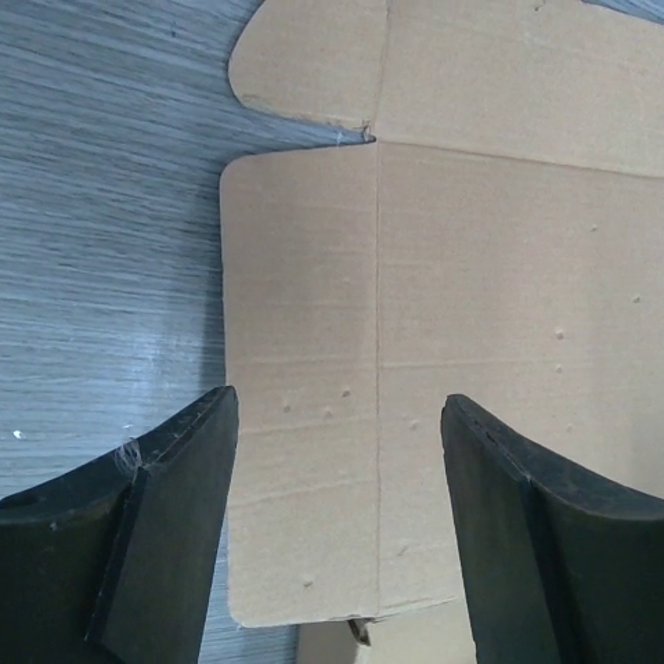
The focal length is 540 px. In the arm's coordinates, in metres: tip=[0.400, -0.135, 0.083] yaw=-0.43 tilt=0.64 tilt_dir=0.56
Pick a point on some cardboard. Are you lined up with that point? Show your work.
Cardboard: pixel (552, 241)
Going straight down, the gripper lands at: (282, 335)
Error right in the image ≈ 0.125 m
Error up in the image ≈ 0.025 m
Image right, in the arm's axes = (cos(yaw), sin(yaw)) = (cos(-0.43), sin(-0.43)) = (0.909, -0.417)
Image up, in the arm's axes = (-sin(yaw), cos(yaw)) = (0.417, 0.909)
Move = error right × image right + error up × image up = 0.125 × (0.909, -0.417) + 0.025 × (0.417, 0.909) = (0.124, -0.029) m
Target = tip + move = (0.400, -0.135) + (0.124, -0.029) = (0.524, -0.164) m
Distance to move = √(0.124² + (-0.029)²) = 0.127 m
Lined up (within 0.02 m)? 0.127 ≥ 0.02, so no
